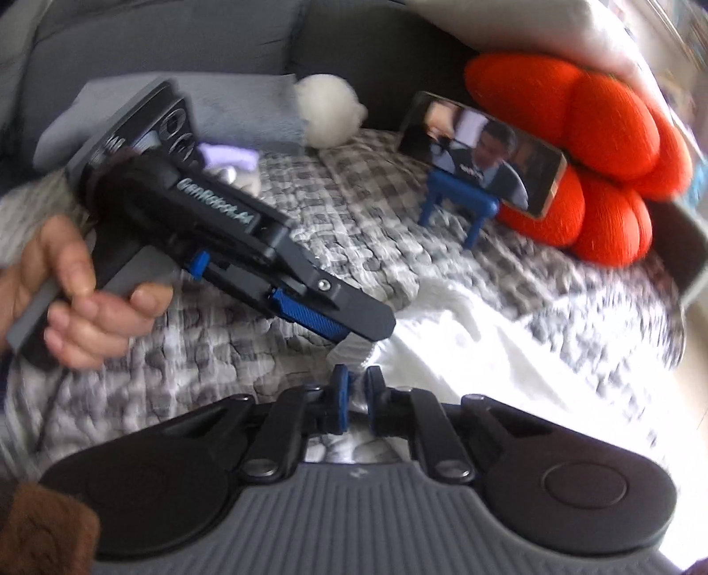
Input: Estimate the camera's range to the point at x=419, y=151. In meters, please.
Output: 0.298 m.
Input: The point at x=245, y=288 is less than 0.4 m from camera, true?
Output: Yes.
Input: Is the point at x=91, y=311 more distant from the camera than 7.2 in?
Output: No.
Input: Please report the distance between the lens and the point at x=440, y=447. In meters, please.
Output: 0.061 m.
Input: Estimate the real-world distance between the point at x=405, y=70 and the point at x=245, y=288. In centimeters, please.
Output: 49.9 cm.
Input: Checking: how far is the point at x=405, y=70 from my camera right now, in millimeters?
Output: 469 mm.
